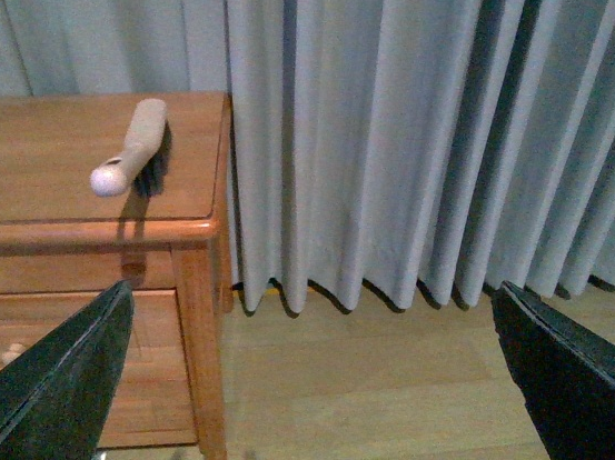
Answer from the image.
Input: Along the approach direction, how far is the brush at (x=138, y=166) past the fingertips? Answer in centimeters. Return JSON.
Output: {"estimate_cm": 33}
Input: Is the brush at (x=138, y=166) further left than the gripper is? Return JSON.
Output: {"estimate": true}
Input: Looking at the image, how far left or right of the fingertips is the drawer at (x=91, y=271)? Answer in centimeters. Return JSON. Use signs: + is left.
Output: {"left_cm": 20}
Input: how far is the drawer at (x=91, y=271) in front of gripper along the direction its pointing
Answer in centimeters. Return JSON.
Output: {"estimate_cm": 28}
